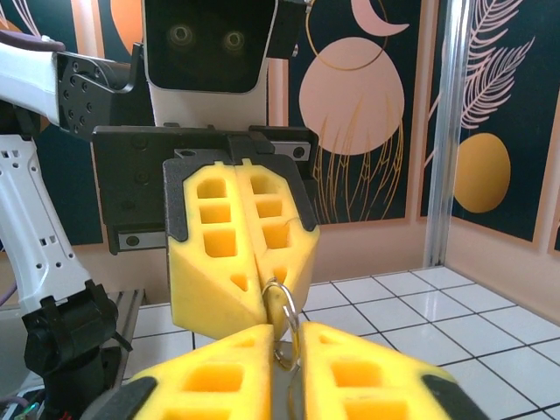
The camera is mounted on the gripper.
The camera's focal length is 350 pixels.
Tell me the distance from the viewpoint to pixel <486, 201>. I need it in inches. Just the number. 30.0
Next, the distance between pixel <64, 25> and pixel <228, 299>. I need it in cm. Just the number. 71.7
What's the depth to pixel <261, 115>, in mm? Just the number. 171
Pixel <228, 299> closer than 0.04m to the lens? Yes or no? No
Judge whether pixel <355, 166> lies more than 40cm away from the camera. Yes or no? Yes
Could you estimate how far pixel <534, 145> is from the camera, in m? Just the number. 0.651
